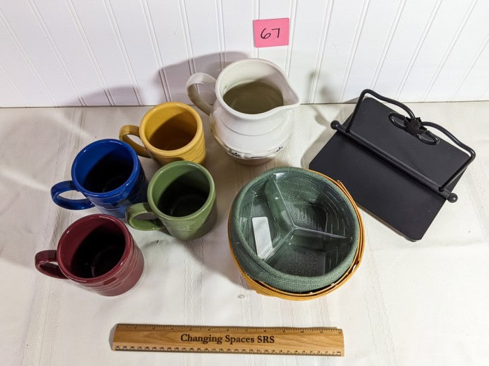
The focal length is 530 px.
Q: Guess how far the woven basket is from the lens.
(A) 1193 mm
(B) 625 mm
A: B
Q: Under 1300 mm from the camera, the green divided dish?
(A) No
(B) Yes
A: B
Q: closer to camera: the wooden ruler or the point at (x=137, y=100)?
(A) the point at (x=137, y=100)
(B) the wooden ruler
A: B
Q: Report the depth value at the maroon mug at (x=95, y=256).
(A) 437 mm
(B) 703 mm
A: B
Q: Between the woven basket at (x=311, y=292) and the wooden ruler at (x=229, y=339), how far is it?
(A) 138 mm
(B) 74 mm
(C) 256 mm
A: A
